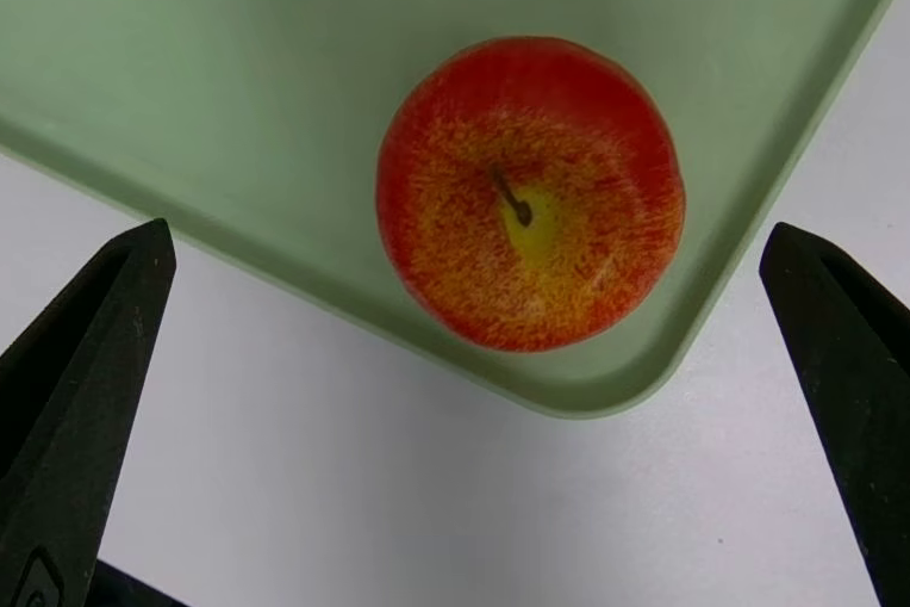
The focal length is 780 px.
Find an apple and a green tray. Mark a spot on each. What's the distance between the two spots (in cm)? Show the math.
Apple: at (527, 166), depth ≈ 17.3 cm
Green tray: at (172, 13), depth ≈ 24.9 cm
Gap in the image plane ≈ 11.8 cm
Depth gap = 24.9 - 17.3 = 7.6 cm
Straight-line distance = √(gap in the image plane² + depth gap²) = √(11.8² + 7.6²) = 14.0 cm
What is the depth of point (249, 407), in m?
0.28
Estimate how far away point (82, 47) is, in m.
0.26
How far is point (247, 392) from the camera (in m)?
0.28
